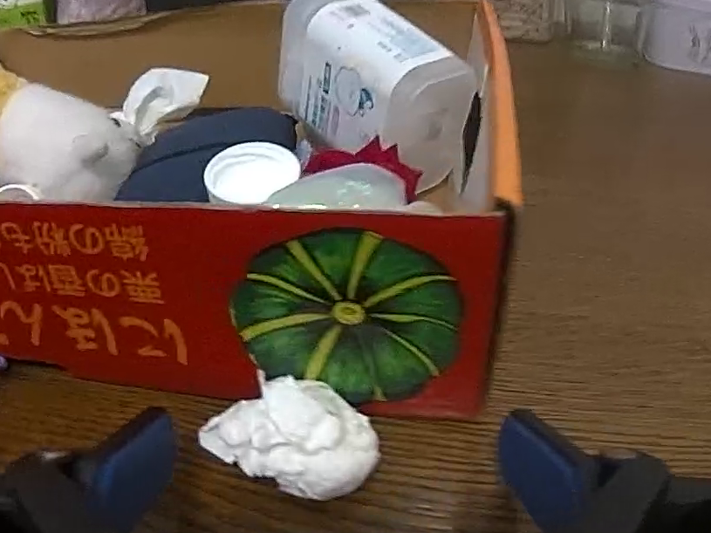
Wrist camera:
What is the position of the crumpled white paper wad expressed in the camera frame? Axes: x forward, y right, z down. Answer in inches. (6.3, -0.5, 1.8)
